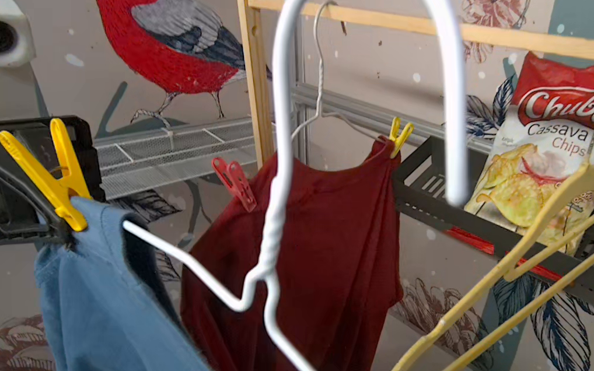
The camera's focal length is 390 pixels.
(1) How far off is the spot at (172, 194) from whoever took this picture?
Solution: 0.88 meters
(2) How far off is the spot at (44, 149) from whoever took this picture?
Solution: 0.29 meters
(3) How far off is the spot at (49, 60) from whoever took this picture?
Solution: 0.71 meters
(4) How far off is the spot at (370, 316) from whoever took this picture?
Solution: 0.64 meters
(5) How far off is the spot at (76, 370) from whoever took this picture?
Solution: 0.29 meters
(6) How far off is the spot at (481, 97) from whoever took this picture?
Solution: 0.64 meters
